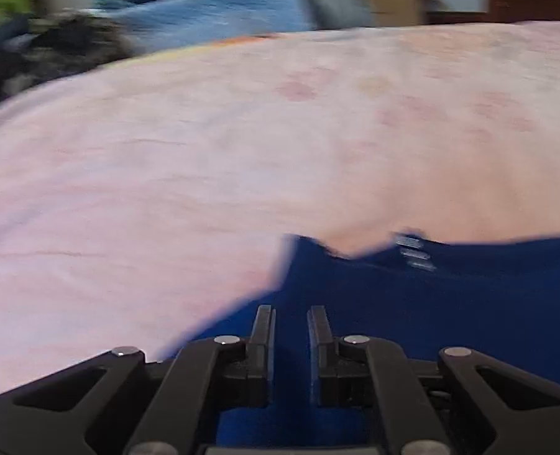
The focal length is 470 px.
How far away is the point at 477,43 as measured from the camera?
1.424ft

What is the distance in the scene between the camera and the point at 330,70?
413 mm

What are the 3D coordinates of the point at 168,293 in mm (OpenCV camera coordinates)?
(-57, 34, 234)

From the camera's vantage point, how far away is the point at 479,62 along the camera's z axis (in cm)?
39.9

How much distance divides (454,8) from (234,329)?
7.440 feet

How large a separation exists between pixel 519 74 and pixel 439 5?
1.92 metres

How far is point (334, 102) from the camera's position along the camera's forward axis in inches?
14.26

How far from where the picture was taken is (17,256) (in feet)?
0.88

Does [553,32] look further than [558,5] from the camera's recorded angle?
No

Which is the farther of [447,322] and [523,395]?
[447,322]

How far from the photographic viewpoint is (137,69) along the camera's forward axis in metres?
0.48

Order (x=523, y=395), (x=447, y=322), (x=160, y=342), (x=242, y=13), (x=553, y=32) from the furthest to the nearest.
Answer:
(x=242, y=13), (x=553, y=32), (x=160, y=342), (x=447, y=322), (x=523, y=395)

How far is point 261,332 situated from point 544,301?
149mm

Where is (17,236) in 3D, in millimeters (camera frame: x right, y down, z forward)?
(-180, 8, 284)

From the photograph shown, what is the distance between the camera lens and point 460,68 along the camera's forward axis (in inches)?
15.37

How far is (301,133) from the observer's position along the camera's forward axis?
1.094ft

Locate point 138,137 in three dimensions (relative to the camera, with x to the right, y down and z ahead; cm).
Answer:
(-11.5, -7.2, 36.1)

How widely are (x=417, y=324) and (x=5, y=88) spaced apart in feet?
1.92

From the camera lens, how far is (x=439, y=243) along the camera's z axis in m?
0.23

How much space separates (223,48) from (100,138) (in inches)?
7.83

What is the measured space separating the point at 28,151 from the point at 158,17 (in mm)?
437

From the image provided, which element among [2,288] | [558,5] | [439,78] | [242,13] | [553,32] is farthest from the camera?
[558,5]

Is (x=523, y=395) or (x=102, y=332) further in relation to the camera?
(x=102, y=332)
